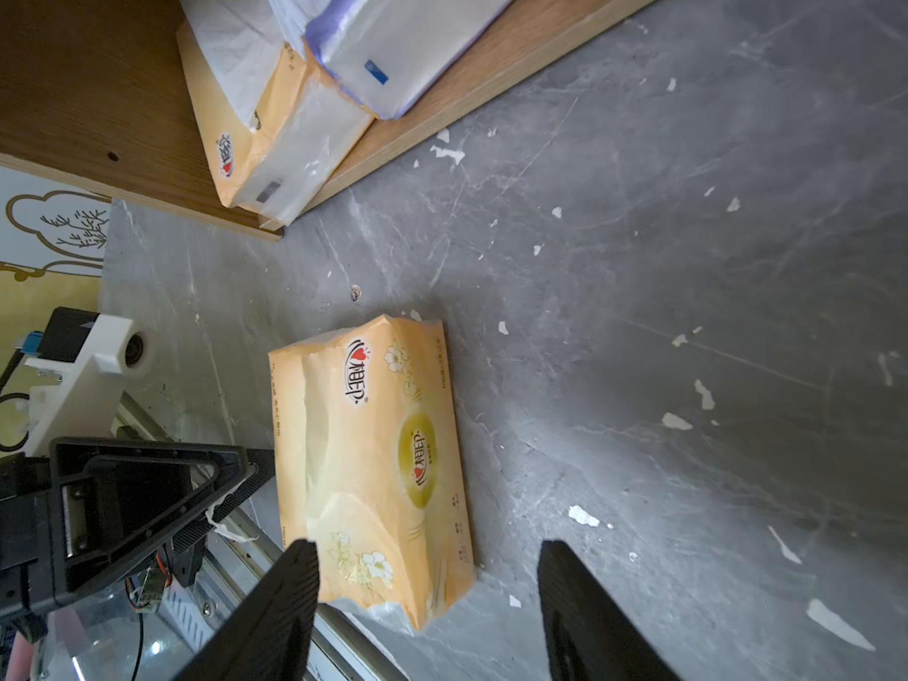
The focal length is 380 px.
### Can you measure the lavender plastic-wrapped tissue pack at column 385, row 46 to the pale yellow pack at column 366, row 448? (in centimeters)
I'd say 16.2 centimeters.

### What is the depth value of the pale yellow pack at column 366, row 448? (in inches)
Approximately 6.6 inches.

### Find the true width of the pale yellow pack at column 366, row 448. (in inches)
Just about 3.9 inches.

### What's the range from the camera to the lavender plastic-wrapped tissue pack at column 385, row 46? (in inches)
Approximately 6.4 inches.

